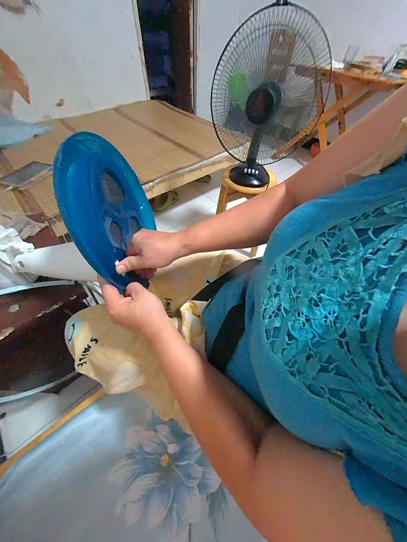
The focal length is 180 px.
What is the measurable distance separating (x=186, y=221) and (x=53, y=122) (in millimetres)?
1222

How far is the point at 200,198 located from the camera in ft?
4.801

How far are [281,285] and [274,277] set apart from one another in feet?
0.037

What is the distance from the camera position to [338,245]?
0.147 m

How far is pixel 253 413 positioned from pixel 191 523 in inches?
12.27

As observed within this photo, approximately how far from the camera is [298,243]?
17.6cm

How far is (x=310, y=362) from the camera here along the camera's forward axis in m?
0.129

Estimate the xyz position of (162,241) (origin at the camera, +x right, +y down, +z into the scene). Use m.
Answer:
(-0.065, -0.047, 0.289)

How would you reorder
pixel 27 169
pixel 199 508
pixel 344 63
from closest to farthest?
pixel 199 508 < pixel 27 169 < pixel 344 63

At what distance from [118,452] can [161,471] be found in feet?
0.296

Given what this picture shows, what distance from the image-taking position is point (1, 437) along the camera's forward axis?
0.624 m

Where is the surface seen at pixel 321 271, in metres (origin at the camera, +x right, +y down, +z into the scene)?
(0.097, 0.001, 0.149)

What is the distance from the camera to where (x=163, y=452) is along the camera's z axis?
36.0 centimetres

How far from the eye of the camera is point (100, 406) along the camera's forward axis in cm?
39.7

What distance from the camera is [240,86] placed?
0.684 meters

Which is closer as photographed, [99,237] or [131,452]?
[99,237]

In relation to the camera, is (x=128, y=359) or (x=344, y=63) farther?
(x=344, y=63)

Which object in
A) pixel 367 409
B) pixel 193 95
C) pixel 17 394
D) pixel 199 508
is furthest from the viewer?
pixel 193 95

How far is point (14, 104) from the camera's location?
121.1cm

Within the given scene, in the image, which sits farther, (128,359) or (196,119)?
(196,119)

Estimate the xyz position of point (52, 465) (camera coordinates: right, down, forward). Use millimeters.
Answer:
(-279, 360, 334)

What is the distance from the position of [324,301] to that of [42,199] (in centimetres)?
114.1

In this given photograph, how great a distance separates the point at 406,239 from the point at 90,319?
1.428ft
